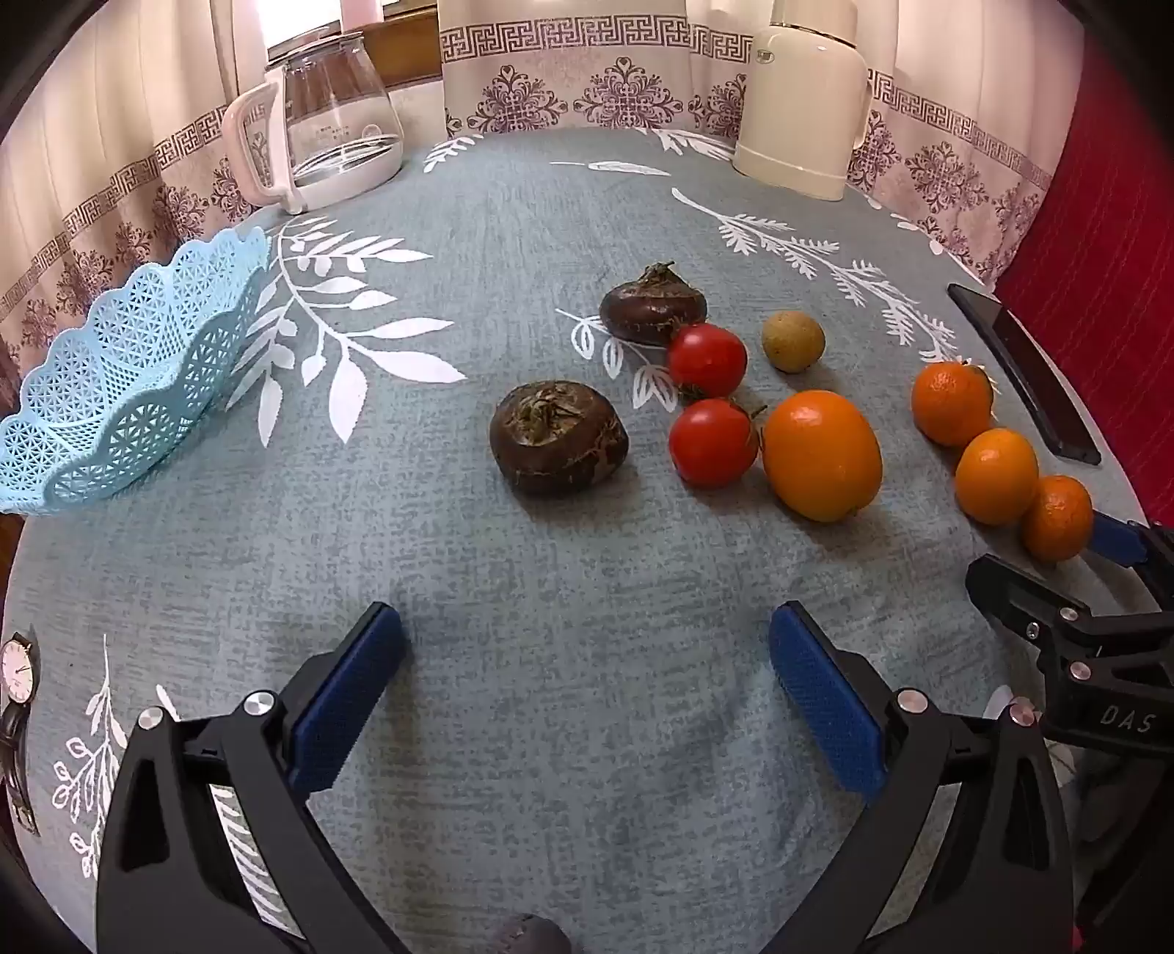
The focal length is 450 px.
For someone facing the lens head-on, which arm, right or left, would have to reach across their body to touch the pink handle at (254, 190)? Left.
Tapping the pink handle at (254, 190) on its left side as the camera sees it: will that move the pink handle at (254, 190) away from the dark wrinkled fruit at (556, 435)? No.
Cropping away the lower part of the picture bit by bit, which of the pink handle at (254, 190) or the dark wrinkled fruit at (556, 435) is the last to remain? The pink handle.
